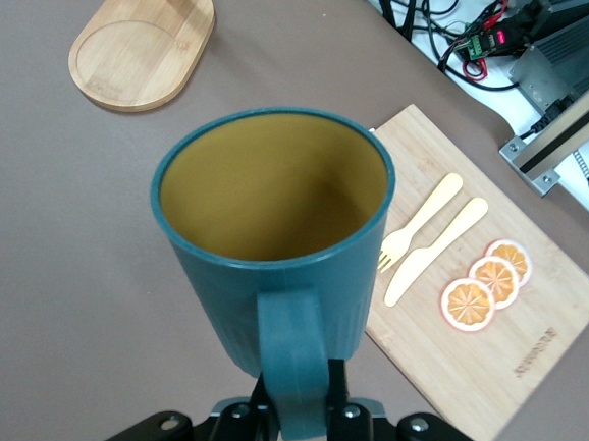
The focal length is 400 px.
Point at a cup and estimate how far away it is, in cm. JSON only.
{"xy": [270, 198], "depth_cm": 18.4}
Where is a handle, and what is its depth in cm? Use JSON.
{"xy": [449, 185], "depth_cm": 46.3}
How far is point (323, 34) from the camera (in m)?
0.536
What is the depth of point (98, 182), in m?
0.431
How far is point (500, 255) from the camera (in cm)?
44.5
